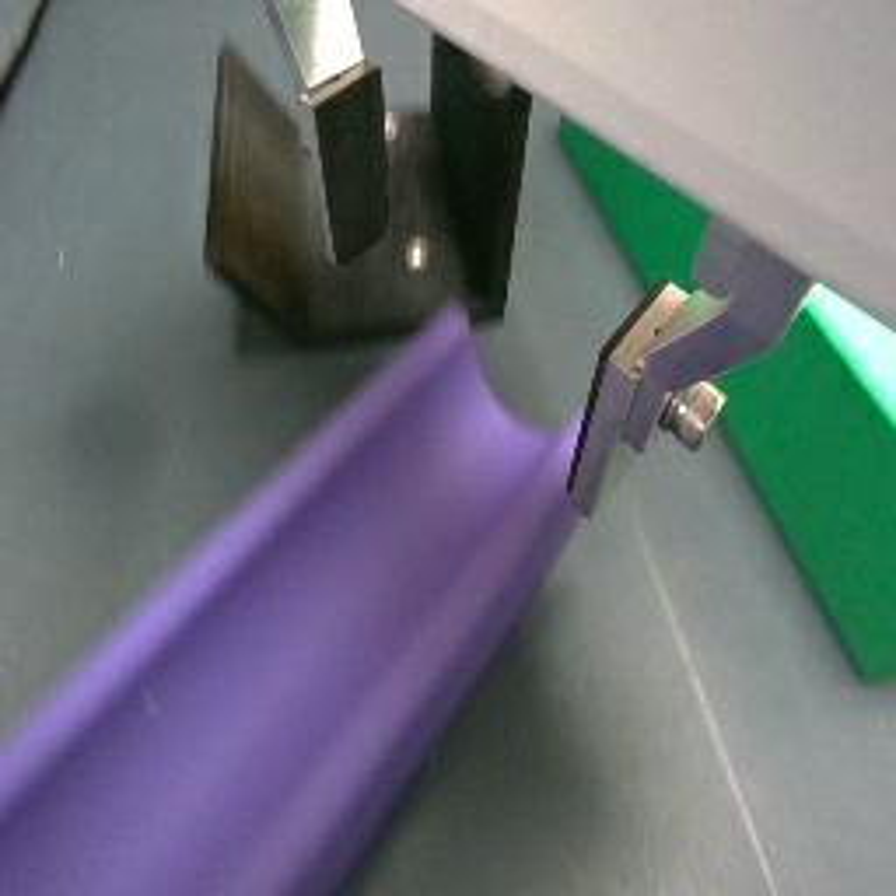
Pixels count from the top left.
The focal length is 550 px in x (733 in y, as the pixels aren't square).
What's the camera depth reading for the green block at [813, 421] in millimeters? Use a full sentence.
The green block at [813, 421] appears at a camera distance of 159 mm.
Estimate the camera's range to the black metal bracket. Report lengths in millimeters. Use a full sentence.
In this image, the depth of the black metal bracket is roughly 238 mm.
